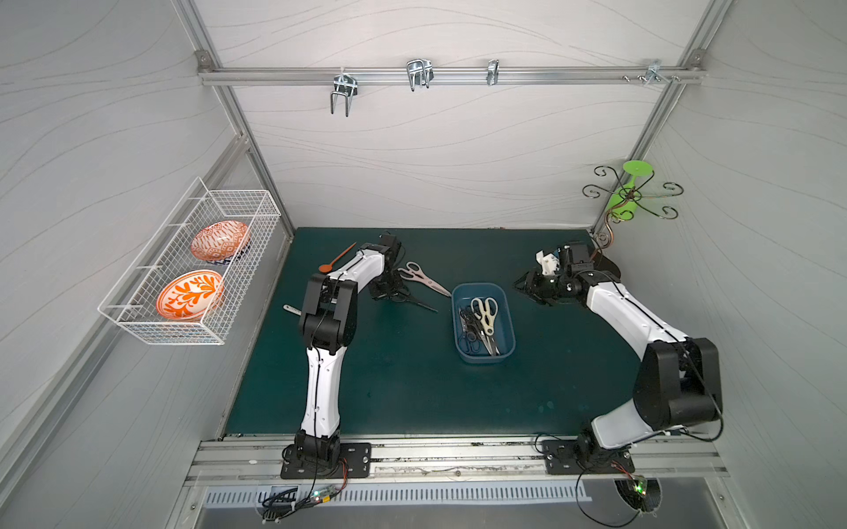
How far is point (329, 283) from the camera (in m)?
0.63
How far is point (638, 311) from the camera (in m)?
0.54
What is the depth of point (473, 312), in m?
0.98
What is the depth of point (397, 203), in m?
1.20
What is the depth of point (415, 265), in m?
1.13
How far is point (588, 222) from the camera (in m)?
1.27
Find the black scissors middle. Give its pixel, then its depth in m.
(402, 294), 1.052 m
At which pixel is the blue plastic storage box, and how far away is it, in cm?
(483, 323), 96.2 cm
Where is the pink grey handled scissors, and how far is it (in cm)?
(412, 270), 111.2 cm
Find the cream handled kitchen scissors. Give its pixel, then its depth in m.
(485, 311), 0.982 m
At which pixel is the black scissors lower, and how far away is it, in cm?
(479, 331), 94.3 cm
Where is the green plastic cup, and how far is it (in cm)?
(623, 201), 87.5 cm
